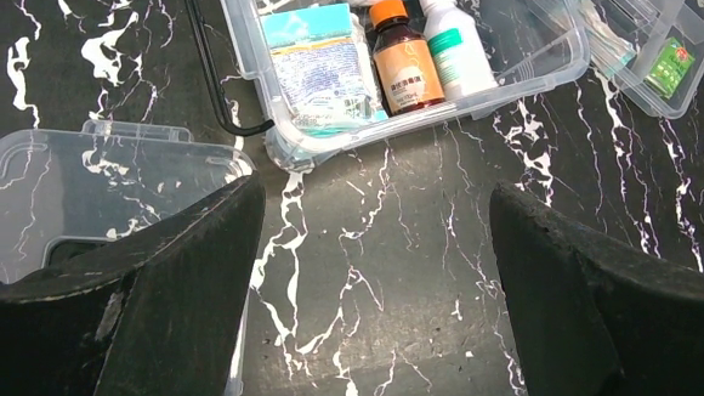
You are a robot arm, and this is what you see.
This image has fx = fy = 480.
Q1. Should someone who says the white bottle at (459, 57) appears left of the gripper in the wrist camera view be corrected?
A1. yes

Q2. If this photo were mirrored left-to-right, would the orange-capped brown bottle at (403, 57) then appear to the right of the green packet at (675, 61)?
A2. yes

Q3. To make the green packet at (675, 61) bump the orange-capped brown bottle at (403, 57) by a sideways shove, should the shove go rightward or leftward, as the camera sees it?
A3. leftward

Q4. Which way should the wrist camera pan, right or left, to push the white bottle at (459, 57) out of the image soonest?
A4. left

